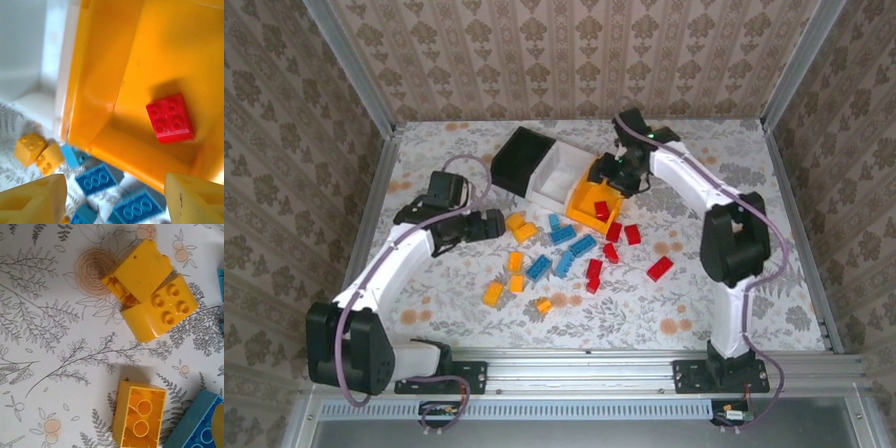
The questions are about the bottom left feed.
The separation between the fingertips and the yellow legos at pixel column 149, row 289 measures 124 millimetres.
